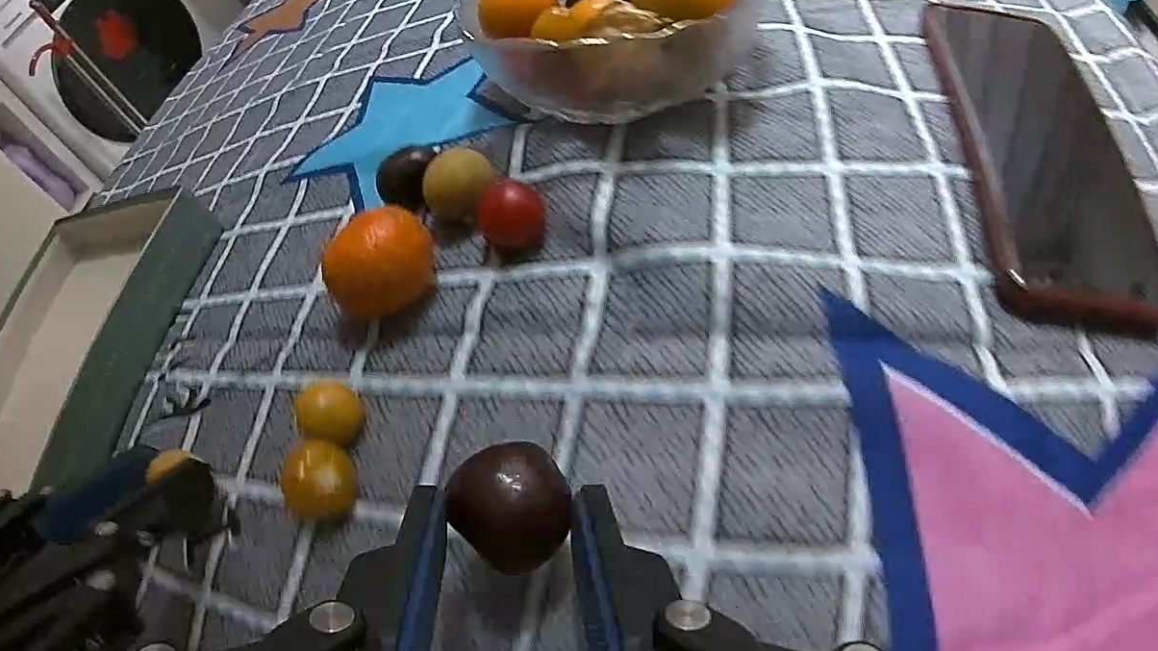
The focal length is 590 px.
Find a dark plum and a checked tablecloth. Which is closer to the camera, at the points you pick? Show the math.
Dark plum: at (509, 506), depth ≈ 11.7 cm
Checked tablecloth: at (714, 297), depth ≈ 16.0 cm
Comparison: 11.7 < 16.0
Closer: dark plum
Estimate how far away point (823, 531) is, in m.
0.121
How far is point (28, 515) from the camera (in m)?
0.150
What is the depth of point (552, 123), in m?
0.225
